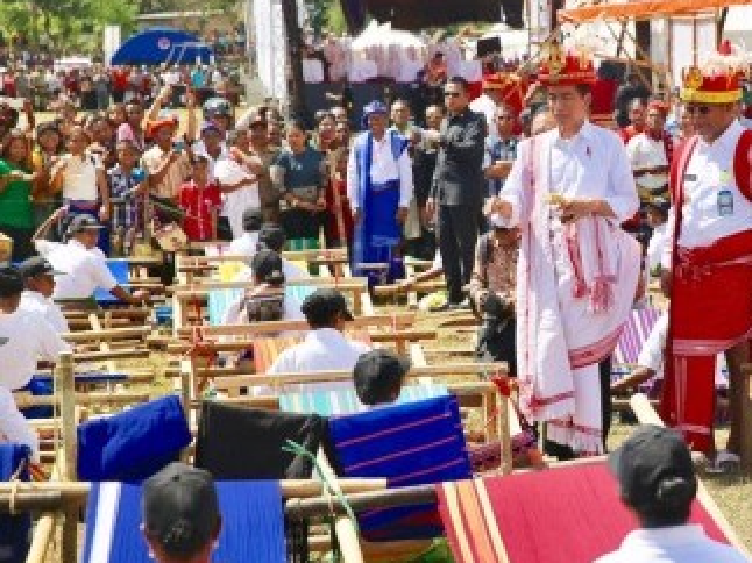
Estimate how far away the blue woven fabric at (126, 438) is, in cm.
650.0
